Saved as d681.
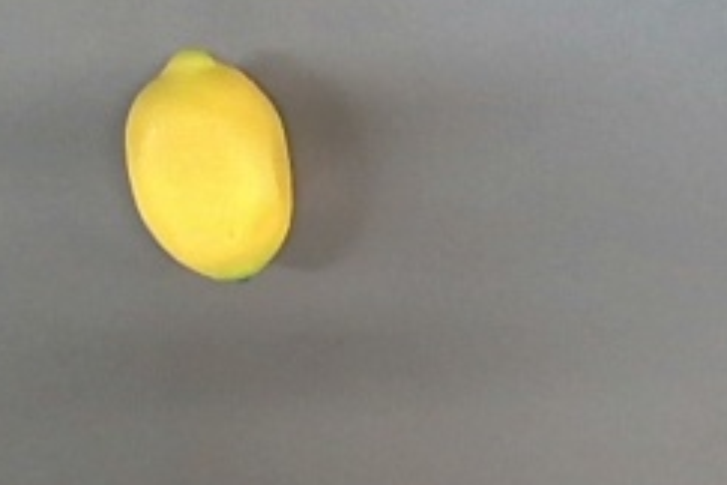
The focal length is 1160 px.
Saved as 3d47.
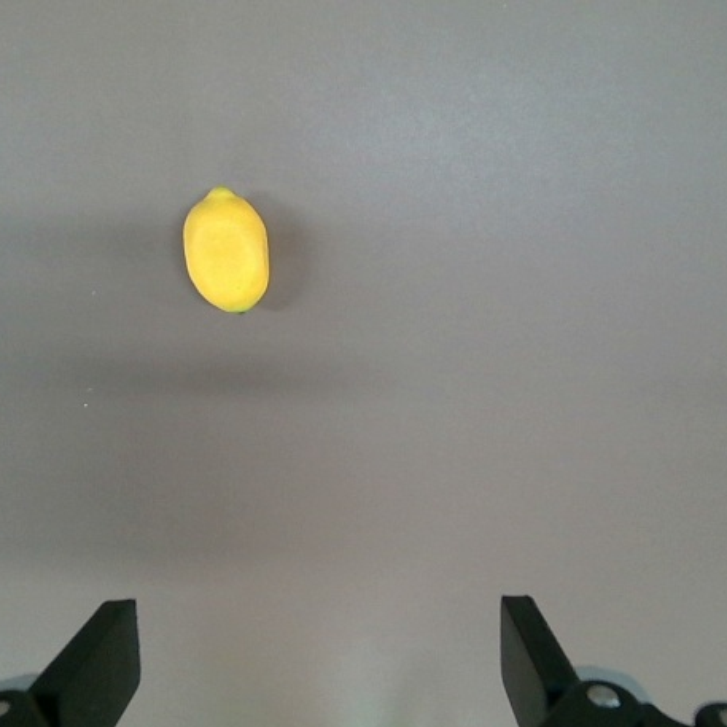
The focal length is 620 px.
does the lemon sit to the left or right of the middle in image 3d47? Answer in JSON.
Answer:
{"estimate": "left"}
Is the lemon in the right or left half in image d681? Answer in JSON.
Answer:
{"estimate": "left"}
